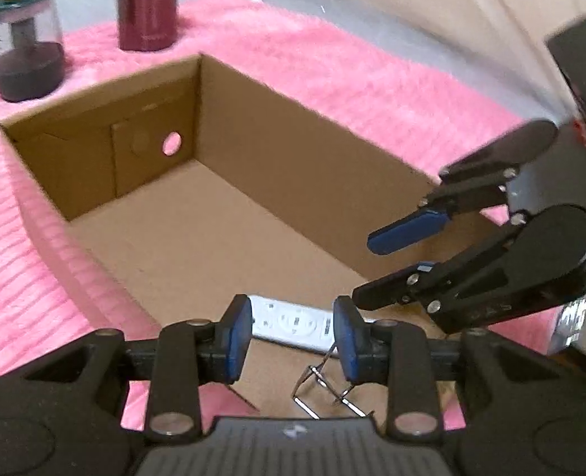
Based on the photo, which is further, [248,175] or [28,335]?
[248,175]

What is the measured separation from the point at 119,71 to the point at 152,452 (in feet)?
2.121

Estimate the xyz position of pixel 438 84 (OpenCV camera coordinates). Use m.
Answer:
(0.272, -0.280, 0.703)

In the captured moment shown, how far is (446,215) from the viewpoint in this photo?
24.2 centimetres

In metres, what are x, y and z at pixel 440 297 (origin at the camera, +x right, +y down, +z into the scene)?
(0.071, 0.030, 0.193)

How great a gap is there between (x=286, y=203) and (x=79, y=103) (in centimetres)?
21.2

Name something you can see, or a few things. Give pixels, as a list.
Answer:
- wire clip (322, 385)

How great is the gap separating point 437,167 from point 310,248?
24.3 cm

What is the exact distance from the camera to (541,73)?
79.3cm

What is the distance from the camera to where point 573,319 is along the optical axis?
2.011 feet

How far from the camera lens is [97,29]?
2.269ft

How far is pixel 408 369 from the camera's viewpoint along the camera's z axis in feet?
0.271

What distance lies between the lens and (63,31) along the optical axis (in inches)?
27.43

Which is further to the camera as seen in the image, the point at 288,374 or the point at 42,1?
the point at 42,1

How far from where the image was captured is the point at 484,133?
2.010ft

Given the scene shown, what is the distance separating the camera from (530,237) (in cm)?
16.8

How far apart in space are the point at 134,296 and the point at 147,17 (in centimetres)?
52.5

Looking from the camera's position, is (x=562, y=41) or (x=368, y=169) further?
(x=368, y=169)
